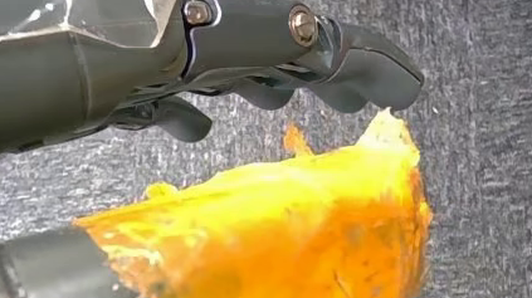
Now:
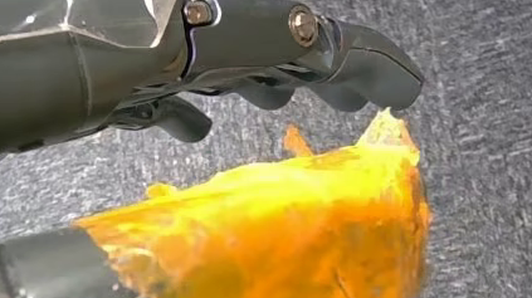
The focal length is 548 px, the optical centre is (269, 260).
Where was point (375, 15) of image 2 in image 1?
[418, 42]
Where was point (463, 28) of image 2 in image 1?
[505, 71]
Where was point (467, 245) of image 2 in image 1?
[474, 291]
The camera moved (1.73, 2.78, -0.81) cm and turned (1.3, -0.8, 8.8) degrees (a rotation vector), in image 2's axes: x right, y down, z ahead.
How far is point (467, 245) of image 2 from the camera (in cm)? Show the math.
In image 1: (474, 291)
Lens distortion: small
With the camera's turn undone = (474, 291) rotated by (-1.3, 0.8, -8.8) degrees = (486, 271)
Disparity in y = 271 − 245 = 26 px
Pixels from centre = 271 − 260 = 11 px
Depth = (focal length × move down − pixels from centre × move ahead) / disparity = (548 × 2.78 − 11 × (-0.81)) / 26 = (1523.44 − (-8.91)) / 26 = 1532.35 / 26 = 58.9 cm
